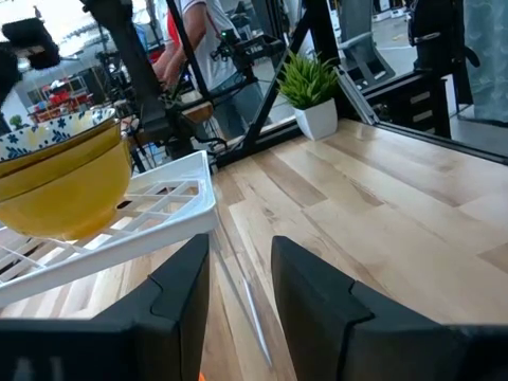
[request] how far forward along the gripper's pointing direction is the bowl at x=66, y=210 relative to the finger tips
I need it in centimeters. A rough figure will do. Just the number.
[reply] 13
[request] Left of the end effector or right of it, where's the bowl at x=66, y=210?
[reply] left
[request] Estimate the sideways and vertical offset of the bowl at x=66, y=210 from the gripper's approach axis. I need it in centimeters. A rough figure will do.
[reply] 12 to the left, 4 down
